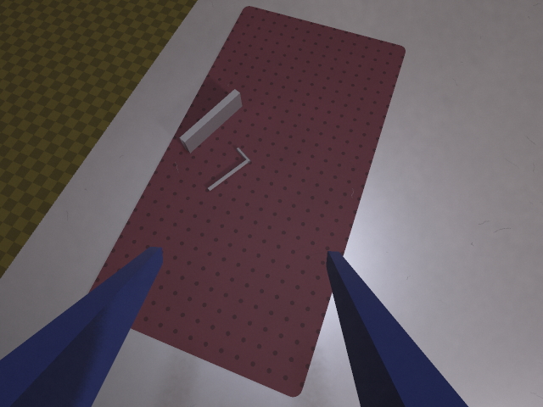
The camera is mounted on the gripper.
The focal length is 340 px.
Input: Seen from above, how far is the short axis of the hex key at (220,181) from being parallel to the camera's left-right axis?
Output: 53 deg.
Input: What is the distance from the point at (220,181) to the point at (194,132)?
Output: 0.059 m.
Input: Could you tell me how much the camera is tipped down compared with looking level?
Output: 70 deg.
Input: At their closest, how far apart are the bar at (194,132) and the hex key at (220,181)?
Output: 0.037 m.
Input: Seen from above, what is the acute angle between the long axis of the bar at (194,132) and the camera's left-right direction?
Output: 48 deg.
